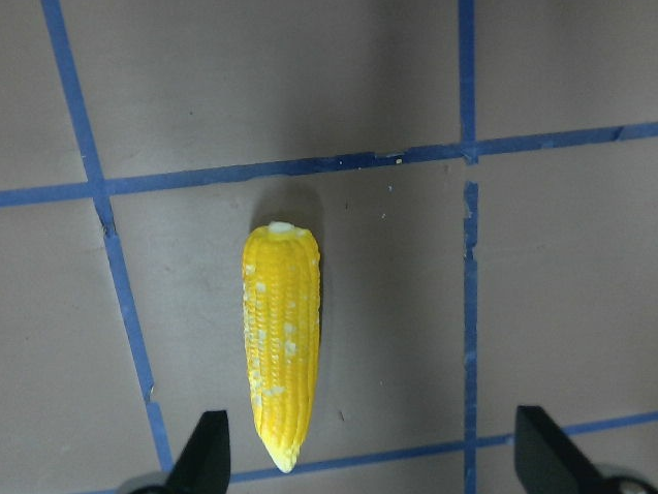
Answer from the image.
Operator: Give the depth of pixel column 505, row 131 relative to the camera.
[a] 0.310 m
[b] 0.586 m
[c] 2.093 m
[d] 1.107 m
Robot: [a]
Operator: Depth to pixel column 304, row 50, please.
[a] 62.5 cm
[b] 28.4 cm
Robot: [b]
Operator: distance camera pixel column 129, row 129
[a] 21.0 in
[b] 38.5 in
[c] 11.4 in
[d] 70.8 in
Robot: [c]
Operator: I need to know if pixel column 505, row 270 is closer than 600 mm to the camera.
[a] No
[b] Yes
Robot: [b]
